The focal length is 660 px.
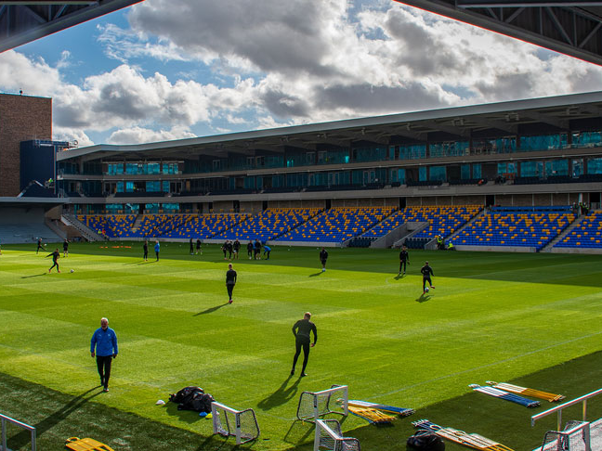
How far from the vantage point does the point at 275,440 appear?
9.83 meters

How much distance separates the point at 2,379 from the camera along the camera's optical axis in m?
13.1

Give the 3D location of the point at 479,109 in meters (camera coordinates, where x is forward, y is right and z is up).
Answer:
(58.45, 15.63, 10.14)

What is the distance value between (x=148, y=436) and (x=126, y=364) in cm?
491

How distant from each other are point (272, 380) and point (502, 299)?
14.3 meters

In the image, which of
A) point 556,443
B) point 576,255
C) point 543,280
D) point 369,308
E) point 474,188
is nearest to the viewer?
point 556,443

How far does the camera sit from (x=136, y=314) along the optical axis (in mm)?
21381

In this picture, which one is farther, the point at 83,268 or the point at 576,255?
the point at 576,255

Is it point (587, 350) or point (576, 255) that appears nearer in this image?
point (587, 350)

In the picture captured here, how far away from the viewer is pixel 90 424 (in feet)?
34.1

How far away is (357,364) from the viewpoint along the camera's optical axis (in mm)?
14587

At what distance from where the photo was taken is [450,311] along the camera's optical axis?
22.1m

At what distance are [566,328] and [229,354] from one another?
381 inches

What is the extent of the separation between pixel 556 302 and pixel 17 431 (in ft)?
63.4

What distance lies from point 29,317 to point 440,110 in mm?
47201

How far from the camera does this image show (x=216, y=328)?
18778 mm

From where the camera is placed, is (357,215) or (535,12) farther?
(357,215)

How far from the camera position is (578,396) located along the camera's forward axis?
1212cm

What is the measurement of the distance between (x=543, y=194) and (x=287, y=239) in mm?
25622

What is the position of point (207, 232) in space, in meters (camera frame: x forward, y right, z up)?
(79.35, -11.36, -0.85)

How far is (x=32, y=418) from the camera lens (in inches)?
419

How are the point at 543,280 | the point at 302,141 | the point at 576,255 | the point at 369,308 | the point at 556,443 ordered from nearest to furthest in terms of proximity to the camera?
the point at 556,443
the point at 369,308
the point at 543,280
the point at 576,255
the point at 302,141

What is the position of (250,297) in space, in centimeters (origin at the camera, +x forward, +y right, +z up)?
(2562, -199, -282)
